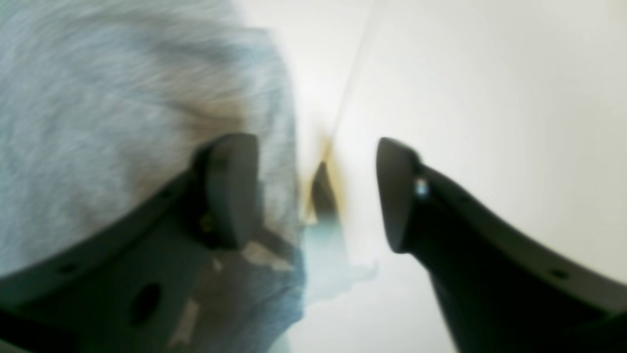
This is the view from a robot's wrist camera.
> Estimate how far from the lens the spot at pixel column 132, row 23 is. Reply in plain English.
Approximately 162 mm.
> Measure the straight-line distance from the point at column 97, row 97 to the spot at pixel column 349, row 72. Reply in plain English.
About 162 mm, straight-line.
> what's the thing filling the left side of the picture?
A crumpled blue-grey cloth.
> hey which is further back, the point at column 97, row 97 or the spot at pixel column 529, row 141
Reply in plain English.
Looks like the spot at pixel column 529, row 141.
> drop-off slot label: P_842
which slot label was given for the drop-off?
P_842
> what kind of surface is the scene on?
A plain, smooth, pale surface, white or light grey.
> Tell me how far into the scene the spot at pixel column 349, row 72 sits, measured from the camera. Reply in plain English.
Its depth is about 195 mm.
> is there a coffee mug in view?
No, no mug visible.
